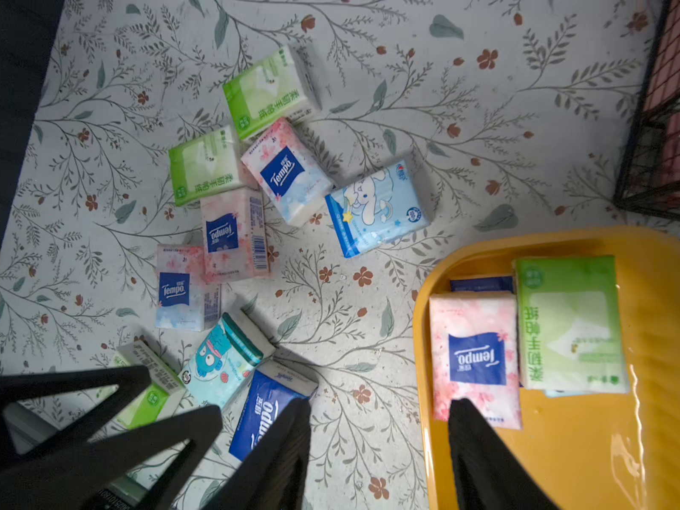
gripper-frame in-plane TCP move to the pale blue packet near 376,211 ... Left by 7 mm and up by 10 mm
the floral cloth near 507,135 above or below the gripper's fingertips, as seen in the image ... Above
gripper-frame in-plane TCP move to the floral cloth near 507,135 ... Right by 103 mm and up by 61 mm
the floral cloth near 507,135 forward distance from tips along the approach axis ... 195 mm
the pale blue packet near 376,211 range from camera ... 232 mm
